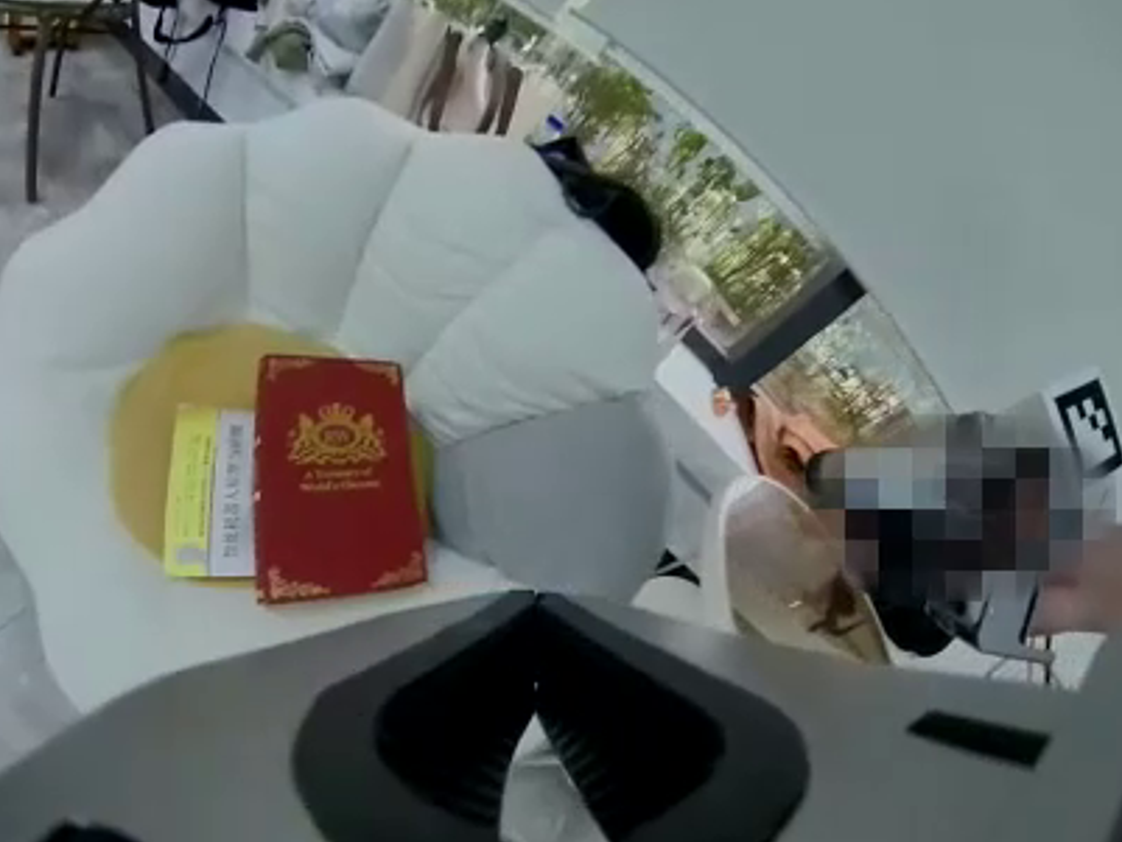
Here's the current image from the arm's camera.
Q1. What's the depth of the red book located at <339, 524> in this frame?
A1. 16.1 inches.

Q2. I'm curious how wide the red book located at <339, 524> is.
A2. 6.6 inches.

